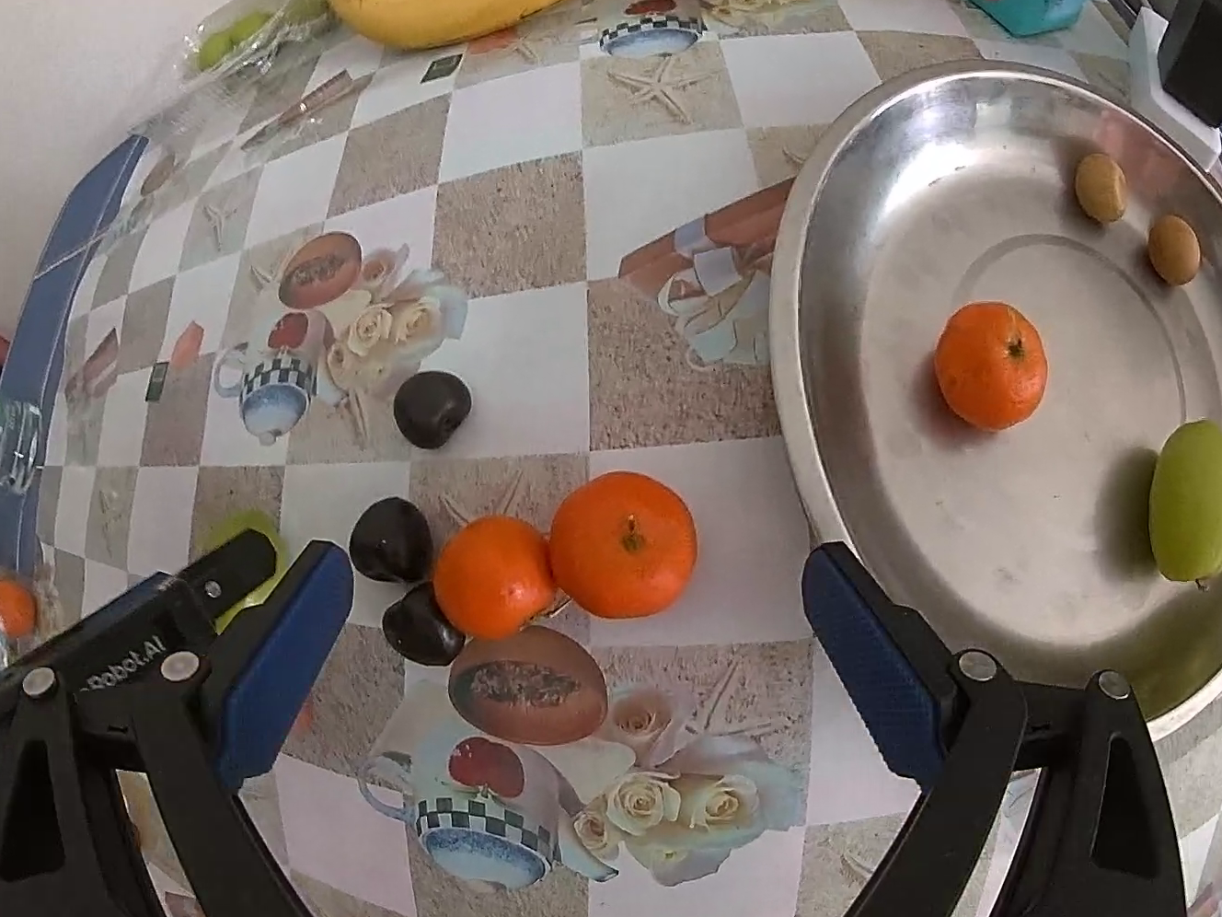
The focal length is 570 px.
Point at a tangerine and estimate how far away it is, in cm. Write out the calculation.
Position in the image: (624, 539)
Endpoints: (550, 545), (697, 545)
Apparent span = 697 - 550 = 147 px
Physical span ~ 3.8 cm
Depth = focal length * physical span / apparent span = 570 * 3.8 / 147 = 14.7 cm
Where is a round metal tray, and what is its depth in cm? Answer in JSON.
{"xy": [931, 198], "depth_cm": 16.7}
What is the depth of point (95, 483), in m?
0.267
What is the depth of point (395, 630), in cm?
15.9
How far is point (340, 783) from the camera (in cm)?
16.2
